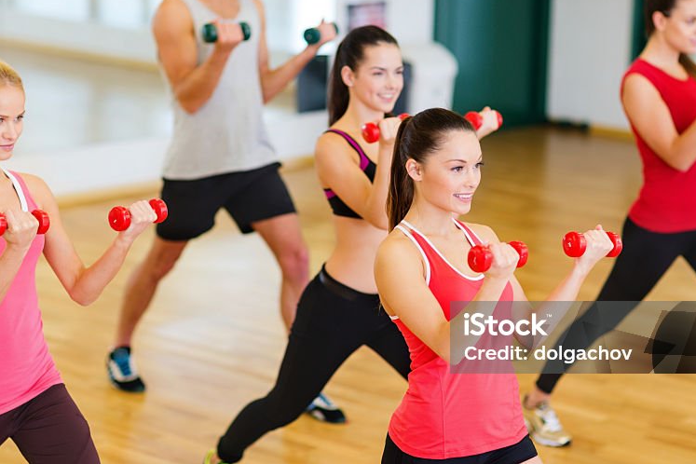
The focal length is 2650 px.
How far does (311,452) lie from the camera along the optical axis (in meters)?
8.24

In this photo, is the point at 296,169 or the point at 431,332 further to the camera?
the point at 296,169

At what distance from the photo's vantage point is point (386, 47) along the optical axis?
684cm

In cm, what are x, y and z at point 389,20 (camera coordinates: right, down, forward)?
(27, -136, 1704)

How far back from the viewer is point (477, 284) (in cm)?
522

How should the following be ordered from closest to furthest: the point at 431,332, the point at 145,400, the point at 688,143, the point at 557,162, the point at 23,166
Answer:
the point at 431,332, the point at 688,143, the point at 145,400, the point at 23,166, the point at 557,162

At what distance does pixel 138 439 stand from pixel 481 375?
3399mm

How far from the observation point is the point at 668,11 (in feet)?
25.6

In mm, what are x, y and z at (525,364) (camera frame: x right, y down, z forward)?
(635, 476, 9499)

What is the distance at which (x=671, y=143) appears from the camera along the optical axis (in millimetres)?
7673

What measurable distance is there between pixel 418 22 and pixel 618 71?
6.60 feet

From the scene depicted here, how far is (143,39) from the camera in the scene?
50.2 ft

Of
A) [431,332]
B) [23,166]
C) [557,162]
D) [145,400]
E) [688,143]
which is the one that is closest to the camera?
[431,332]

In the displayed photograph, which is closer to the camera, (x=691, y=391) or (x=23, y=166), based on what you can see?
(x=691, y=391)

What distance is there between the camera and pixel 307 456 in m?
8.18

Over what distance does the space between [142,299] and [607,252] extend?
4.52m

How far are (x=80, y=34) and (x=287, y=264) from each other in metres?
6.18

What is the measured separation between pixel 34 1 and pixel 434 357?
9.34 meters

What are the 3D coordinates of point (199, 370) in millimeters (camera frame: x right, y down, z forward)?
(-541, 505, 9675)

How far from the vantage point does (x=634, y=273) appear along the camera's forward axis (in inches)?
315

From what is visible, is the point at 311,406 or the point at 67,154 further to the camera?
the point at 67,154

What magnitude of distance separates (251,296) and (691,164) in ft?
13.4

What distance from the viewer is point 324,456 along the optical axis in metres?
8.18
